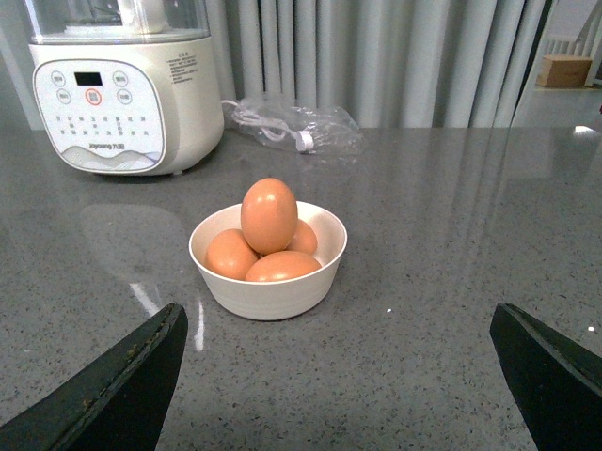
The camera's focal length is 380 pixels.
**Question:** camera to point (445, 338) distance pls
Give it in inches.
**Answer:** 10.0 inches

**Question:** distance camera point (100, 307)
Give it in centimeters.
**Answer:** 28.7 centimeters

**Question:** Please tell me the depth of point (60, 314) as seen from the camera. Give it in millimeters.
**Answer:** 281 millimeters

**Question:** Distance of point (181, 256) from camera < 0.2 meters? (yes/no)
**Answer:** no

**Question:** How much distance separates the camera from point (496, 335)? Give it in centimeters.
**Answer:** 9.9 centimeters

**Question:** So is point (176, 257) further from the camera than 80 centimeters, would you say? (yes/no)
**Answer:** no

